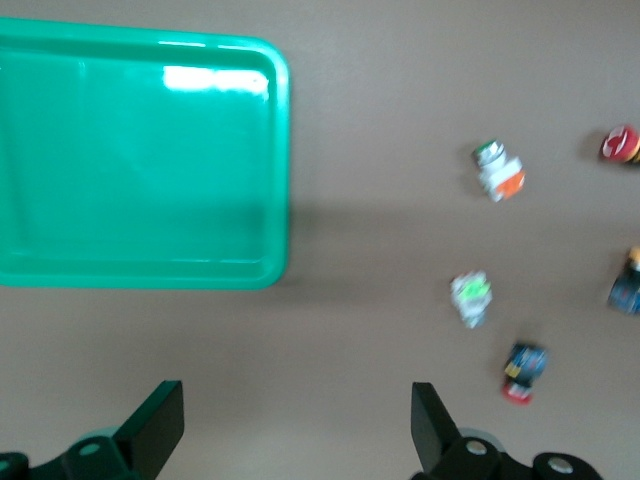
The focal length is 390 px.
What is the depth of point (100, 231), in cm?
43.6
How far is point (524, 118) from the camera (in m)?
0.45
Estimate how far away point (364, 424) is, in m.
0.54
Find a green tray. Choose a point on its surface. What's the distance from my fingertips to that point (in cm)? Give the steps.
Where the fingertips would meet: pixel (298, 390), depth ≈ 16.4 cm
Green tray: pixel (145, 137), depth ≈ 41.4 cm
Forward = object depth - fingertip depth = 41.4 - 16.4 = 25.0 cm
Right of the fingertips ≈ -18.1 cm
Down from the fingertips ≈ -17.7 cm
Straight-line distance = √(forward² + right² + down²) = √(25.0² + (-18.1)² + (-17.7)²) = 35.6 cm
